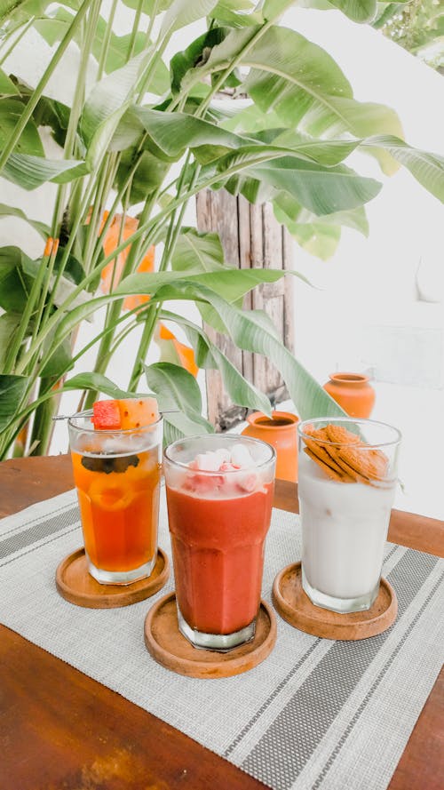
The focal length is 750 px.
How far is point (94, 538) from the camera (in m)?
0.625
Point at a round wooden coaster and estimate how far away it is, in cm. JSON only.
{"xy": [203, 658], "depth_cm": 52.7}
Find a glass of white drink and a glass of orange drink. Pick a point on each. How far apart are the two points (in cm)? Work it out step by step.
Glass of white drink: at (345, 508), depth ≈ 56.7 cm
Glass of orange drink: at (118, 496), depth ≈ 61.8 cm
Offset in the image plane ≈ 17.9 cm
Depth offset = 61.8 - 56.7 = 5.1 cm
Distance = √(offset in the image plane² + depth offset²) = √(17.9² + 5.1²) = 18.6 cm
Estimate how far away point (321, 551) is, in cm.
58.0
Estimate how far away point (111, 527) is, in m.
0.617
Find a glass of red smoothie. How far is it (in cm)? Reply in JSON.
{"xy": [218, 533], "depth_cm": 53.8}
